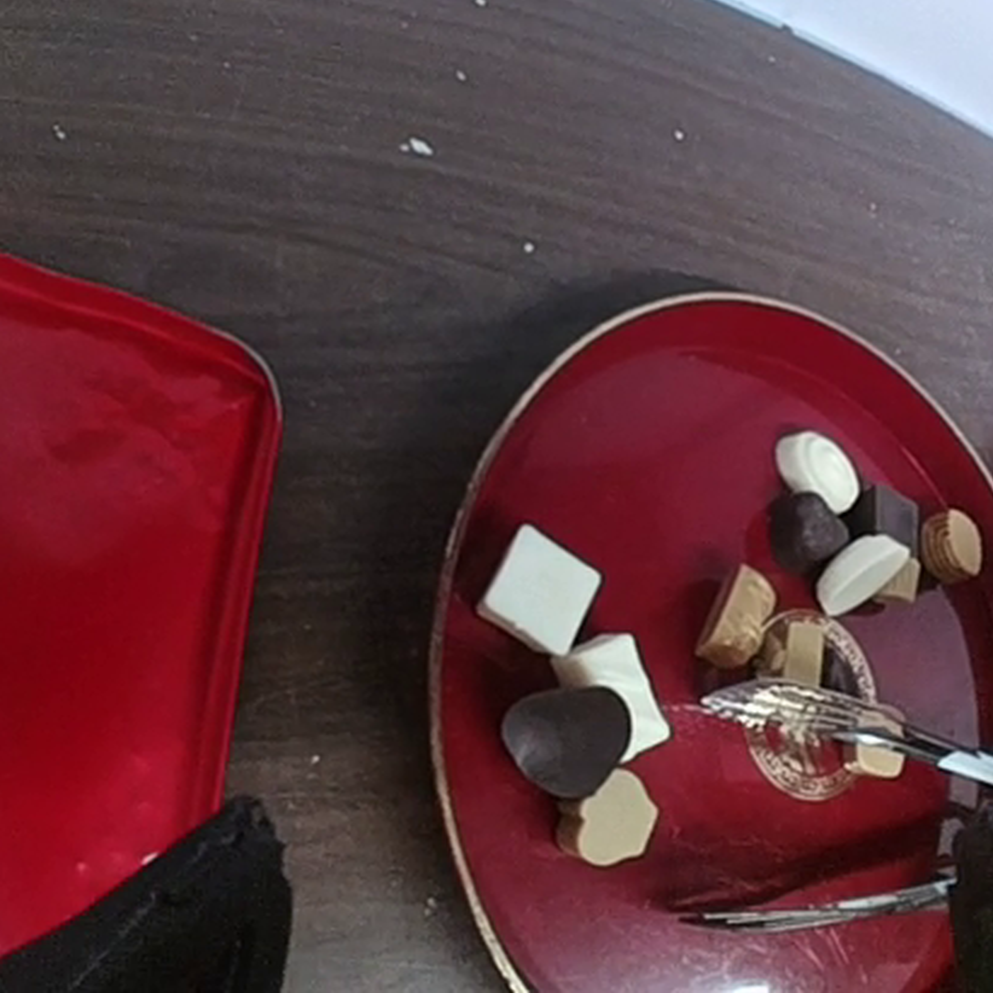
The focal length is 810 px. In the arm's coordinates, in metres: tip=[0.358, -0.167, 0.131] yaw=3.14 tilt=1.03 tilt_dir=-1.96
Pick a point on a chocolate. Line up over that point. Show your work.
Chocolate: pixel (568, 738)
Spot straight below the gripper: (369, 834)
Offset right in the picture: about 0.044 m
Offset up in the picture: about 0.028 m
Picture right, in the arm's axes = (cos(yaw), sin(yaw)) = (cos(3.14), sin(3.14)) = (-1.000, 0.002)
Picture up, in the arm's axes = (-sin(yaw), cos(yaw)) = (-0.002, -1.000)
Move = offset right * picture right + offset up * picture up = 0.044 * (-1.000, 0.002) + 0.028 * (-0.002, -1.000) = (-0.044, -0.028) m
New position = tip + move = (0.358, -0.167) + (-0.044, -0.028) = (0.314, -0.195) m
Length of the move = sqrt((-0.044)^2 + (-0.028)^2) = 0.052 m
Already lined up (within 0.02 m)? 0.052 >= 0.02, so no
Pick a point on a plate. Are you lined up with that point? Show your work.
Plate: pixel (636, 450)
Spot straight below the gripper: (369, 834)
Offset right in the picture: about 0.077 m
Offset up in the picture: about 0.128 m
Picture right, in the arm's axes = (cos(yaw), sin(yaw)) = (cos(3.14), sin(3.14)) = (-1.000, 0.002)
Picture up, in the arm's axes = (-sin(yaw), cos(yaw)) = (-0.002, -1.000)
Move = offset right * picture right + offset up * picture up = 0.077 * (-1.000, 0.002) + 0.128 * (-0.002, -1.000) = (-0.077, -0.128) m
New position = tip + move = (0.358, -0.167) + (-0.077, -0.128) = (0.281, -0.295) m
Length of the move = sqrt((-0.077)^2 + (-0.128)^2) = 0.149 m
Lined up (within 0.02 m)? 0.149 >= 0.02, so no
